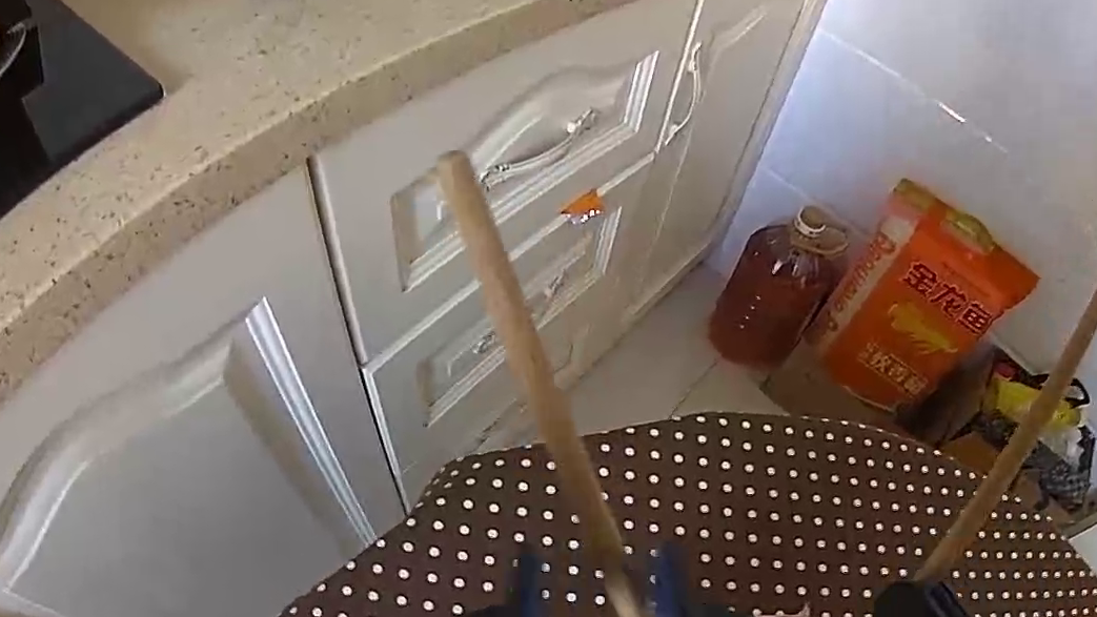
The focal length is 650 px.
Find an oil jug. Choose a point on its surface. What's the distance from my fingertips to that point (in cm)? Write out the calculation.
Where the fingertips would meet: at (591, 567), depth ~ 13.1 cm
Oil jug: at (781, 295), depth ~ 101.4 cm
Ahead = object depth - fingertip depth = 101.4 - 13.1 = 88.3 cm
Right of the fingertips ~ 30.8 cm
Down from the fingertips ~ -20.3 cm
Straight-line distance = sqrt(ahead**2 + right**2 + down**2) = sqrt(88.3**2 + 30.8**2 + (-20.3)**2) = 95.7 cm
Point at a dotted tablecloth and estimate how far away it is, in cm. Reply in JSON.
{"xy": [797, 495], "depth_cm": 29.5}
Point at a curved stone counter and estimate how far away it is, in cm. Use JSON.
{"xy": [399, 12], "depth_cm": 30.9}
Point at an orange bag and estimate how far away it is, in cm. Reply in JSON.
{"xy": [936, 305], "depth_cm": 90.2}
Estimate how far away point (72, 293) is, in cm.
20.5
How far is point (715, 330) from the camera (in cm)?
116.6
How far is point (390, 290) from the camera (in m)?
0.439
